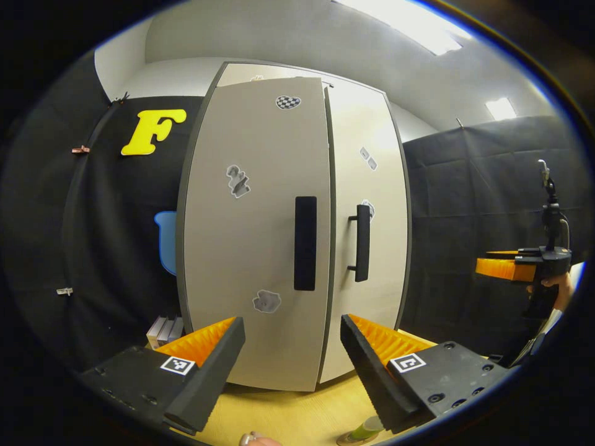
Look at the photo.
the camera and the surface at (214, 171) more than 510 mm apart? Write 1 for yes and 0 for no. 0
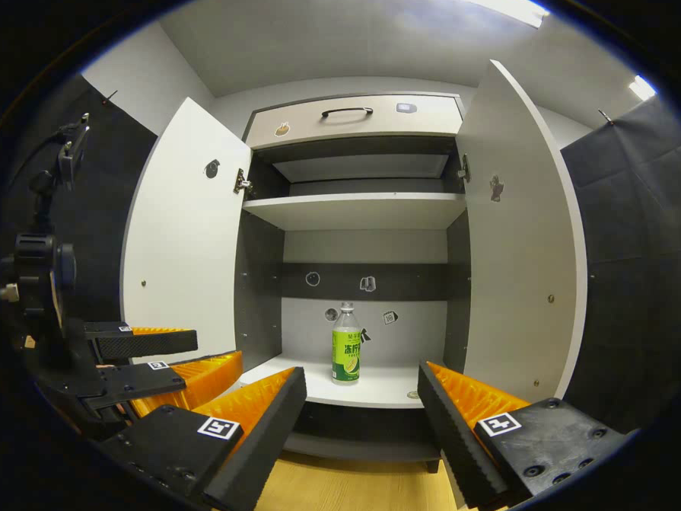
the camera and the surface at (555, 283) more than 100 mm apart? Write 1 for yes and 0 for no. 1
